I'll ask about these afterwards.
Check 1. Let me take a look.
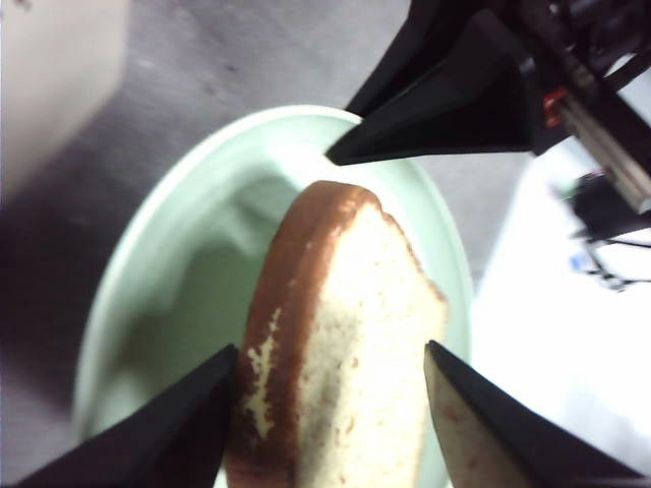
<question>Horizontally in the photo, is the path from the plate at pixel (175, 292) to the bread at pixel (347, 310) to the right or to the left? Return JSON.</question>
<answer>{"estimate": "right"}</answer>
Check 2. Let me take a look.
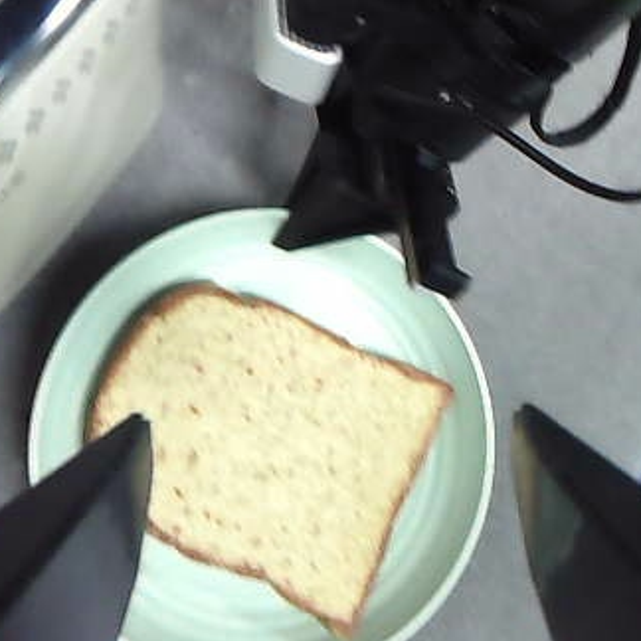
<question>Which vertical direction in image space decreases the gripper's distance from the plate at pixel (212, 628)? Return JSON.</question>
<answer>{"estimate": "down"}</answer>
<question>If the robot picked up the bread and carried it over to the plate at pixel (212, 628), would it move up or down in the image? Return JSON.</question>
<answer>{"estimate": "down"}</answer>
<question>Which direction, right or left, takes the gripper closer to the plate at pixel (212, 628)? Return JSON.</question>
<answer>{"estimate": "left"}</answer>
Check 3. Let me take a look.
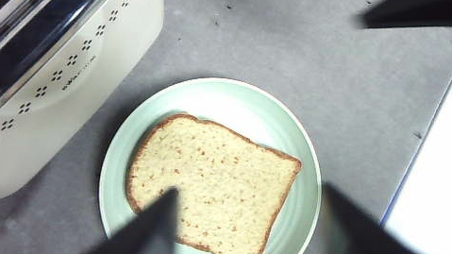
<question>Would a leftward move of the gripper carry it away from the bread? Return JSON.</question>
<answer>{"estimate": false}</answer>
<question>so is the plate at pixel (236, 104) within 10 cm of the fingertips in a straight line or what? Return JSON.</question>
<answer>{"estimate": false}</answer>
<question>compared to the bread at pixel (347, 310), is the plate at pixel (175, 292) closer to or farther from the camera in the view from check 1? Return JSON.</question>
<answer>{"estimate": "farther"}</answer>
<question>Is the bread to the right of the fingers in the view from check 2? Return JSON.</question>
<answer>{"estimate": false}</answer>
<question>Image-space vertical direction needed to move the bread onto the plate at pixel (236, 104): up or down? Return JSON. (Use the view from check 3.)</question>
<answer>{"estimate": "up"}</answer>
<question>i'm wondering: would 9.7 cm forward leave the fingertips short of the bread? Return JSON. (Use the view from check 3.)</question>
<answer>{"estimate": true}</answer>
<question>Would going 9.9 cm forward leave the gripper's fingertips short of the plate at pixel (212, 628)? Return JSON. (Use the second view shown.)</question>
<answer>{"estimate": true}</answer>
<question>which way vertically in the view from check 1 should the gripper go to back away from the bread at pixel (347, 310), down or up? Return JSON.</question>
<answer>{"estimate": "down"}</answer>
